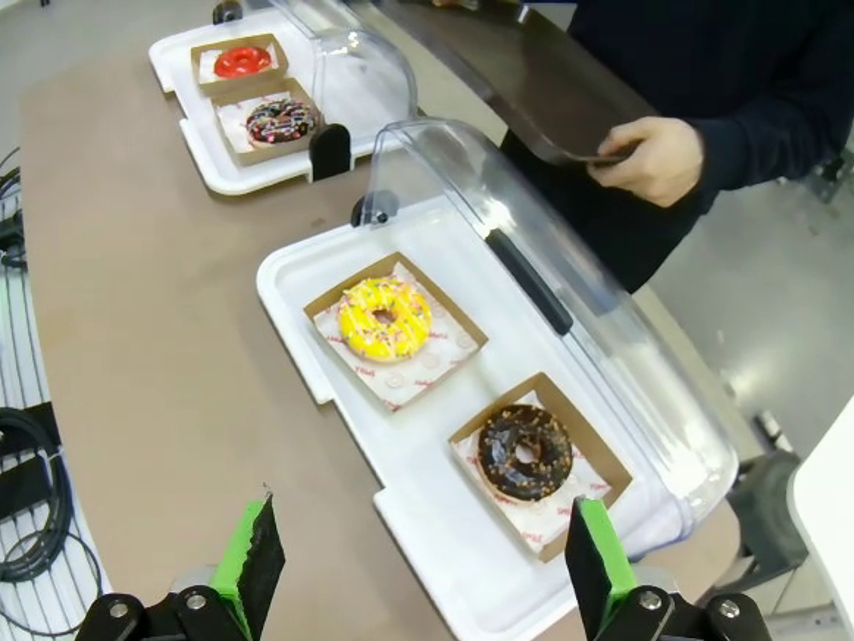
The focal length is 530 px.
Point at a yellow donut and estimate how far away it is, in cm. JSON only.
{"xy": [384, 312], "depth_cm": 54.6}
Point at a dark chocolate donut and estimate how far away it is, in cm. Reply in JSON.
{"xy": [521, 425], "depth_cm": 48.5}
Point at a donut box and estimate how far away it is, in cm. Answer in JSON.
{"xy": [537, 525], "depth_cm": 47.7}
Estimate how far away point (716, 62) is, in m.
0.470
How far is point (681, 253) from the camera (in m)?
2.044
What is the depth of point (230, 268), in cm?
56.5
